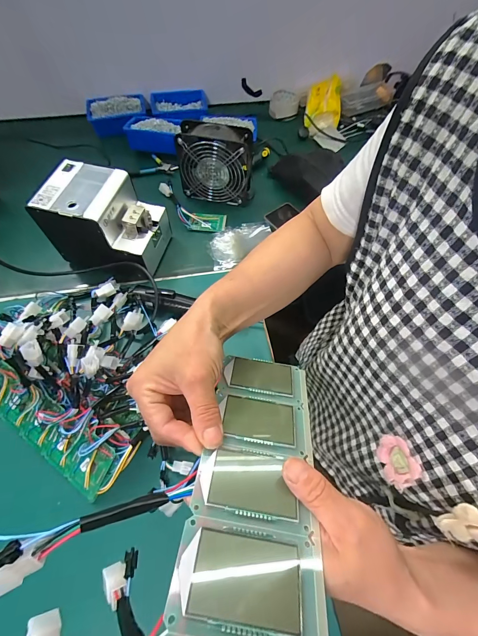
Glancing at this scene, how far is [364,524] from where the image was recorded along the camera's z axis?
16.9 cm

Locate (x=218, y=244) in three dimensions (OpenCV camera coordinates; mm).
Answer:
(-42, -155, 612)

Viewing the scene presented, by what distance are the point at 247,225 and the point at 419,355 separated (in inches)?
18.88

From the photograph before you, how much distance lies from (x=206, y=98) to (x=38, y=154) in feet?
1.567

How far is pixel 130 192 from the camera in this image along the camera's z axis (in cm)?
53.4

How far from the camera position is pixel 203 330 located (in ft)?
0.751

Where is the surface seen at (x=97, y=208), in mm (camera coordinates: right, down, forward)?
(-224, -174, 462)

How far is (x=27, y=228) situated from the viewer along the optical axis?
2.264 feet

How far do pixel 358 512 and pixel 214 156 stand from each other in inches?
23.99

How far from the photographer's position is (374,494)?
0.935 ft

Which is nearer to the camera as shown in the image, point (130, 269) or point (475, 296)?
point (475, 296)

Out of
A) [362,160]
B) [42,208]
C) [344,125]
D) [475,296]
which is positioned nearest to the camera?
[475,296]

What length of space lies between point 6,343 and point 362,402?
43.1cm

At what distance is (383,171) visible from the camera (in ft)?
0.718

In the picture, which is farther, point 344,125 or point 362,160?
point 344,125

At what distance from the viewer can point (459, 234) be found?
0.170m

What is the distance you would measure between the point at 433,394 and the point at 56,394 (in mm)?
466

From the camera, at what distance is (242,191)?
2.123ft

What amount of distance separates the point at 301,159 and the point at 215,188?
7.78 inches

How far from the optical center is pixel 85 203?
1.555 ft

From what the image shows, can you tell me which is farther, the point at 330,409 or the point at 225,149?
the point at 225,149

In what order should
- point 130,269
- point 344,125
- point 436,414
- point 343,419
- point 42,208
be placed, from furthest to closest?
1. point 344,125
2. point 130,269
3. point 42,208
4. point 343,419
5. point 436,414

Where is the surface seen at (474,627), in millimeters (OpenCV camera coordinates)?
(138, 181, 171)
